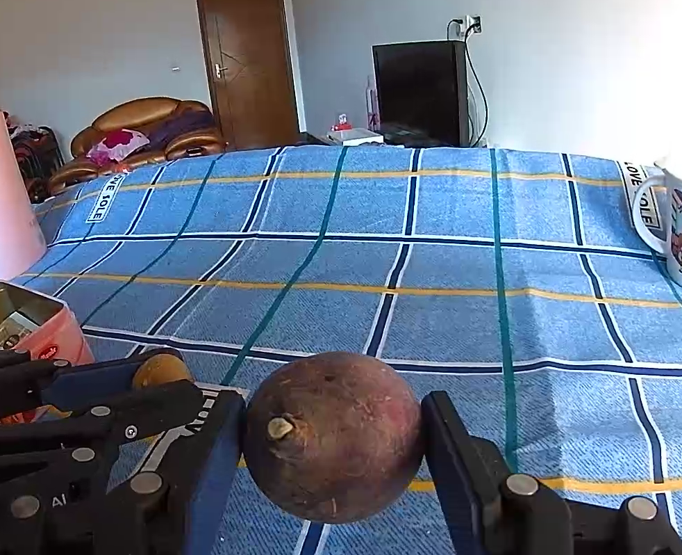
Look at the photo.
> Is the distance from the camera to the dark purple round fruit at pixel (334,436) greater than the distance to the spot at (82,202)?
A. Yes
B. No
B
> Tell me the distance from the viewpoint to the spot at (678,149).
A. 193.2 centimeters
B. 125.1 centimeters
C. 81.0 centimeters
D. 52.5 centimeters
C
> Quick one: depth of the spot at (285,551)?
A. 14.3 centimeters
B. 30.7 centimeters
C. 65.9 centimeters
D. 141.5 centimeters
A
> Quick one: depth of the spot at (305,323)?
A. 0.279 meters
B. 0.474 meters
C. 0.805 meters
A
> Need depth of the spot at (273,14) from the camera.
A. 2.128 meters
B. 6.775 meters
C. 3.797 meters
C
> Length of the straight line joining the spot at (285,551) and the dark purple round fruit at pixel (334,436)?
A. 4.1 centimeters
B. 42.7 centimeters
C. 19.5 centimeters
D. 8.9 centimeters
D
